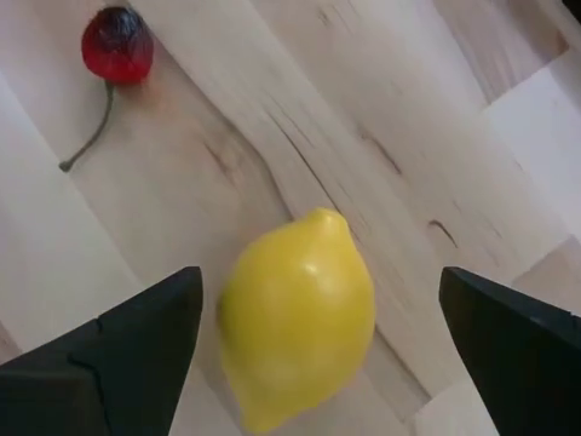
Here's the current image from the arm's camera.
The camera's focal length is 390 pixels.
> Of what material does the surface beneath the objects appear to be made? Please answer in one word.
Wood
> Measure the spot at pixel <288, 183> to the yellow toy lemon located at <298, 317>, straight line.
In the real scene, the spot at pixel <288, 183> and the yellow toy lemon located at <298, 317> are separated by 5.2 centimeters, point to point.
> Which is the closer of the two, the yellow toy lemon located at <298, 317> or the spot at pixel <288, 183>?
Of the yellow toy lemon located at <298, 317> and the spot at pixel <288, 183>, the one in front from the camera's view is the yellow toy lemon located at <298, 317>.
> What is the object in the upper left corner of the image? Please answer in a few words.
A red cherry with a stem
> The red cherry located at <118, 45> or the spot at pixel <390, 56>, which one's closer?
Between the red cherry located at <118, 45> and the spot at pixel <390, 56>, the nearer to the camera turns out to be the red cherry located at <118, 45>.
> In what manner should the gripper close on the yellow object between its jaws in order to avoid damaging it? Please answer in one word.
Gently
